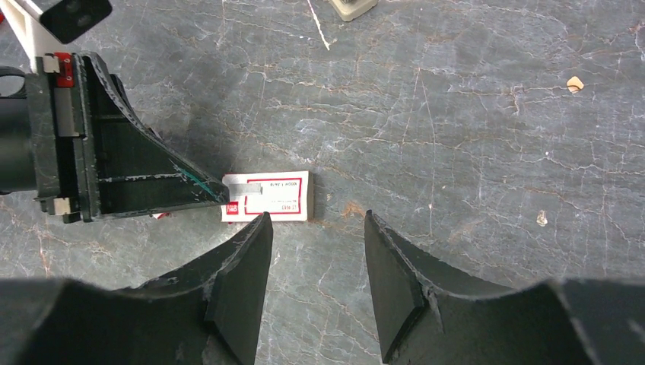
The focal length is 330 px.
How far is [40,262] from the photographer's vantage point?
29.2cm

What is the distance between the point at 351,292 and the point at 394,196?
7.5 centimetres

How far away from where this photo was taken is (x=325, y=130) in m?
0.258

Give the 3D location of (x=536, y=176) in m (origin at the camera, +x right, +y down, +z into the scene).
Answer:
(0.146, -0.005, 0.221)

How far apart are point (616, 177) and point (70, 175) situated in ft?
1.108

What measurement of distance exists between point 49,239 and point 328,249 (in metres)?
0.257

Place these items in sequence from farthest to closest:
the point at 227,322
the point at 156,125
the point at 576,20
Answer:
the point at 156,125 > the point at 576,20 > the point at 227,322

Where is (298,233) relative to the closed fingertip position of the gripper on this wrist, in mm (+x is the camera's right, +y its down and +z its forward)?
(-15, 21, 98)

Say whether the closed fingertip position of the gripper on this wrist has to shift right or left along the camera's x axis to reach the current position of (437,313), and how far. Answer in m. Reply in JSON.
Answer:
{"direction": "right", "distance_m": 0.022}

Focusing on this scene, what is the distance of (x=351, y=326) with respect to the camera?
0.228 meters

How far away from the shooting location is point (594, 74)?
224 mm

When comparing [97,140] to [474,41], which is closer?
[97,140]

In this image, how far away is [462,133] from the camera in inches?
9.29

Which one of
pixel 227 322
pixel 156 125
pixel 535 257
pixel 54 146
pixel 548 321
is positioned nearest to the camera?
pixel 548 321

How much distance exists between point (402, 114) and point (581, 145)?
12.0 cm

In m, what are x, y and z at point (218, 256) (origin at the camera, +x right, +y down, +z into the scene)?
(-0.029, 0.021, 0.094)

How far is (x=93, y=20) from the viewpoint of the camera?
224mm

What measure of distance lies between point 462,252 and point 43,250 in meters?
0.353

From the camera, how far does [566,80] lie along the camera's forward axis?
22.8cm

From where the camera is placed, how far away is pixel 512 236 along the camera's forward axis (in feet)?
0.713

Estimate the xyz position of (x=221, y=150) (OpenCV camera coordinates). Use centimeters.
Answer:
(-8.3, -2.8, 27.4)

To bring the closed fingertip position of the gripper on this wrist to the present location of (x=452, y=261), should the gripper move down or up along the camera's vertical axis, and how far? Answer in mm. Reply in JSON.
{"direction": "down", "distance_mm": 36}

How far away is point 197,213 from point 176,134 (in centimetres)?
7.3

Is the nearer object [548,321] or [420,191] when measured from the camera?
[548,321]

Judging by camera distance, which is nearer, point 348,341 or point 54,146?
point 54,146

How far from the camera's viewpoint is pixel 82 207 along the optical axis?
186mm

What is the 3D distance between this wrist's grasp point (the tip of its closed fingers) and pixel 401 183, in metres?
0.109
